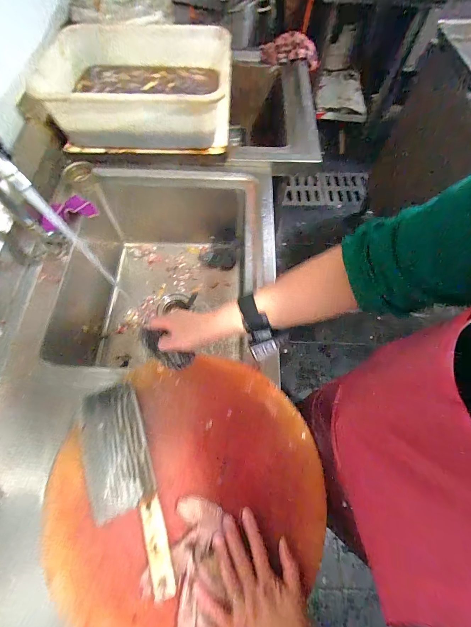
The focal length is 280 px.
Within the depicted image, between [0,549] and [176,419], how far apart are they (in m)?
0.347

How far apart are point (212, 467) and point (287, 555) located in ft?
0.490

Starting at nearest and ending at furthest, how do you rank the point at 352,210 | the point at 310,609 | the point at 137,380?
1. the point at 310,609
2. the point at 137,380
3. the point at 352,210

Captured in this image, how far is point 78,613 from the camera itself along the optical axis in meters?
0.369

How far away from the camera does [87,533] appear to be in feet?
1.356

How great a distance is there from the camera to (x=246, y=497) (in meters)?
0.430

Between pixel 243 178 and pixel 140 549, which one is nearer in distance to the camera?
pixel 140 549

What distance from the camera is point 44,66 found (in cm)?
66.9

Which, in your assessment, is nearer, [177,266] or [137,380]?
[137,380]

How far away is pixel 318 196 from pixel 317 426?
156.5cm

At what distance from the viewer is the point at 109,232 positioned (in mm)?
914

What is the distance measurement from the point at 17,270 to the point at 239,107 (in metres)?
0.910

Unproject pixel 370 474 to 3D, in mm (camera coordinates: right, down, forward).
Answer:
(143, 171, 300)

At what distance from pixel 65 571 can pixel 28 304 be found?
47.2cm

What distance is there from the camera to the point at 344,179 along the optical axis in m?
1.783

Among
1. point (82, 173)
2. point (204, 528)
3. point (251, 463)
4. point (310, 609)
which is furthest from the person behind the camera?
point (82, 173)

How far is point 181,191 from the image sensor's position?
79.6 cm

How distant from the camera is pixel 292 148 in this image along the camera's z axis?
0.780 m

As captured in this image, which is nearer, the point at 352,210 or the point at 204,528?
the point at 204,528

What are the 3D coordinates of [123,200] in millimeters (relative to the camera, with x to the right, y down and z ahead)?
(-324, -326, 819)

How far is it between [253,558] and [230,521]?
0.167 ft

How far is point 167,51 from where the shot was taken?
0.804 m

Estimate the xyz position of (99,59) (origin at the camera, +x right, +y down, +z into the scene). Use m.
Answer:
(-0.395, -0.739, 0.827)
